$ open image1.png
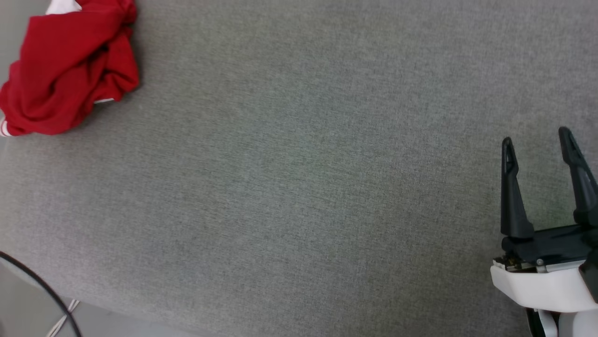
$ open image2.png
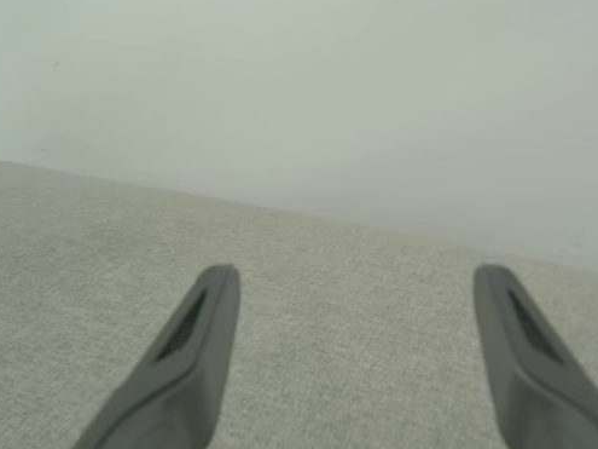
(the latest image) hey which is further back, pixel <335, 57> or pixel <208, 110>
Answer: Pixel <208, 110>.
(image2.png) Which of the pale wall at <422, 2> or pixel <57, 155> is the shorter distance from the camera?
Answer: The pale wall at <422, 2>.
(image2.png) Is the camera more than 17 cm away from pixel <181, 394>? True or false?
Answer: False.
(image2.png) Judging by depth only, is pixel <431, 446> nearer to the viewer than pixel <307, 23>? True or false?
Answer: True.
